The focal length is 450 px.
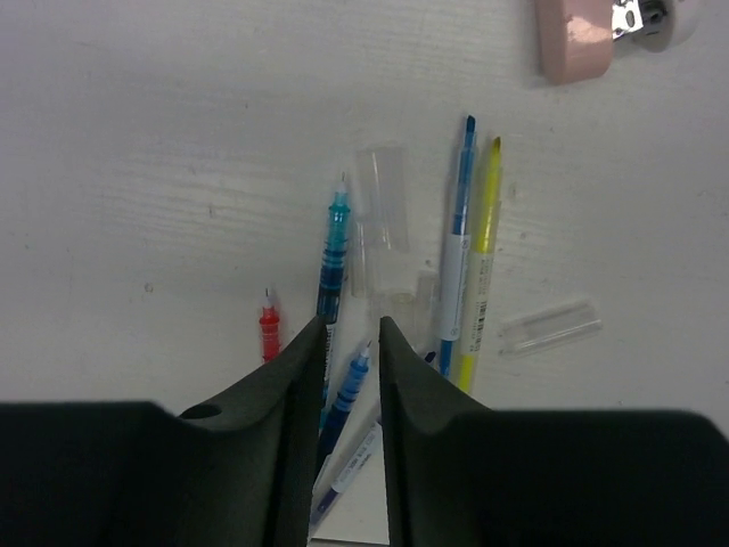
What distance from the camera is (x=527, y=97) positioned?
0.166 metres

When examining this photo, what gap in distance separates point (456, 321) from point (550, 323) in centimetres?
4.4

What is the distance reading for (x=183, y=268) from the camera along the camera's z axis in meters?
0.190

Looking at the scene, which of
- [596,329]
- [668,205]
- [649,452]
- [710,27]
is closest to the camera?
[649,452]

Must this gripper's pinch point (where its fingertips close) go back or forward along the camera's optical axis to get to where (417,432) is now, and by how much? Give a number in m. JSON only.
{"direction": "back", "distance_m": 0.090}

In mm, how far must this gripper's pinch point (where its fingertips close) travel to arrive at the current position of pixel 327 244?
52

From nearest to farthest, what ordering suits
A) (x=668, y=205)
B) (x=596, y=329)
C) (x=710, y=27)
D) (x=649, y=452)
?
(x=649, y=452) → (x=710, y=27) → (x=668, y=205) → (x=596, y=329)

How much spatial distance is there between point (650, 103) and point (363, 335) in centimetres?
14.8

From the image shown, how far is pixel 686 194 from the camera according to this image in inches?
7.06

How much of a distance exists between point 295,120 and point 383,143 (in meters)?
0.034

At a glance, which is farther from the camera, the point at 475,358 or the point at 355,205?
the point at 475,358

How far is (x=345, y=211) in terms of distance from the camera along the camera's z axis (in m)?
0.178

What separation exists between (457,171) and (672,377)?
0.148 metres

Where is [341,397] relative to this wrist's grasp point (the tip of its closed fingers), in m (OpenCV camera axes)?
(-0.006, 0.032, 0.062)

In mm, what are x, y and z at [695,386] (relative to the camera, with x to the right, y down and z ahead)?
(158, 54, 214)

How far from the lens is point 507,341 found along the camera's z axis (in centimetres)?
20.4

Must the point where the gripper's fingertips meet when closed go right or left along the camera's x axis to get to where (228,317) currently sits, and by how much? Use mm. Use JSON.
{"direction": "left", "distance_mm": 56}

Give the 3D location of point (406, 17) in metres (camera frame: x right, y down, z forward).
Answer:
(0.012, -0.092, 0.156)

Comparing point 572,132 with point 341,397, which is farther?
point 341,397

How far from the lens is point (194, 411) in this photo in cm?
7.7

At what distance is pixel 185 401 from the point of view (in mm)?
216

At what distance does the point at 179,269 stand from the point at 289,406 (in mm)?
123

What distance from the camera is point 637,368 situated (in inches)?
8.26

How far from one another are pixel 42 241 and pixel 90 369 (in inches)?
2.51

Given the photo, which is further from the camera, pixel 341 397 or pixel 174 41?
pixel 341 397

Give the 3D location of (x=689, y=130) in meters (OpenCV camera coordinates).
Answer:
(0.123, -0.057, 0.170)

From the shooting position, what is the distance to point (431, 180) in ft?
0.580
